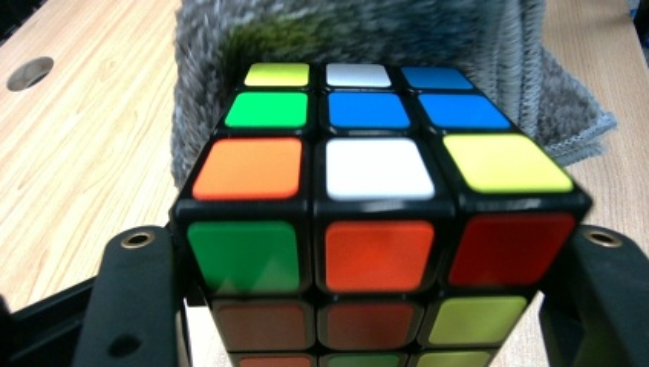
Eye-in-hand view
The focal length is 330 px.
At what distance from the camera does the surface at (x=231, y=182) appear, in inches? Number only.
2.3
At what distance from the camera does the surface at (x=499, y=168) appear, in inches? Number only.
2.4
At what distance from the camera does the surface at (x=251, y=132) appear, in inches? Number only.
2.7
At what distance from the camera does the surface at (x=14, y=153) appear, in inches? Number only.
10.9
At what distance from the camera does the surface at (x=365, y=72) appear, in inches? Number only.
3.6
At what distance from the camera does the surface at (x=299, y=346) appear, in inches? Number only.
3.1
